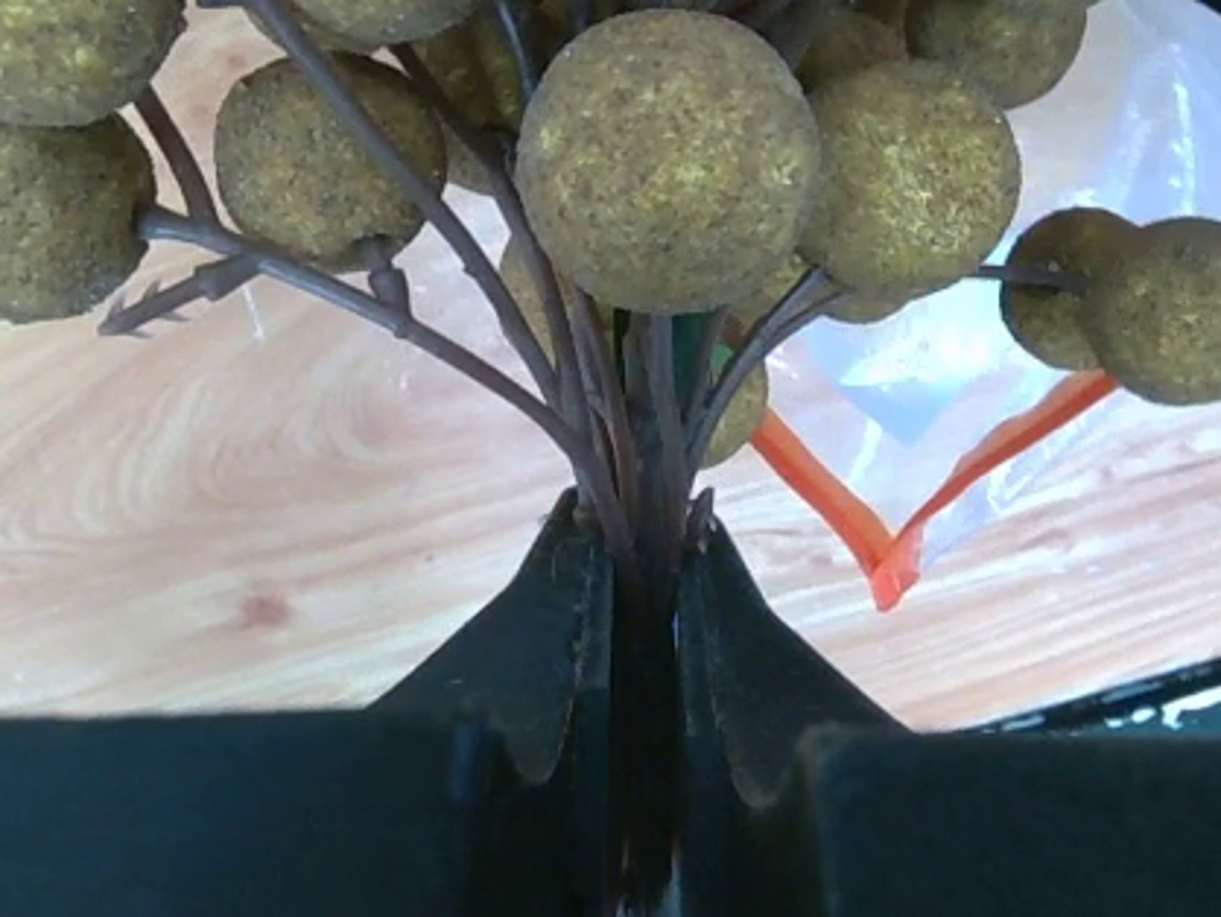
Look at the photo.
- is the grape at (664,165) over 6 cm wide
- No.
